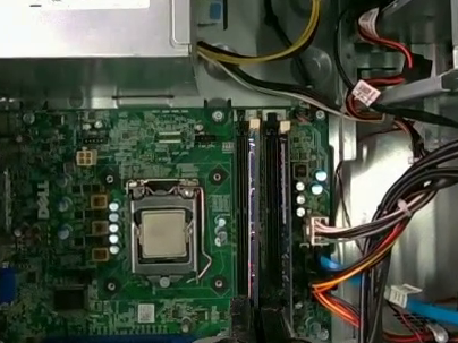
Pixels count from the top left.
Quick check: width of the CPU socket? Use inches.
2 inches

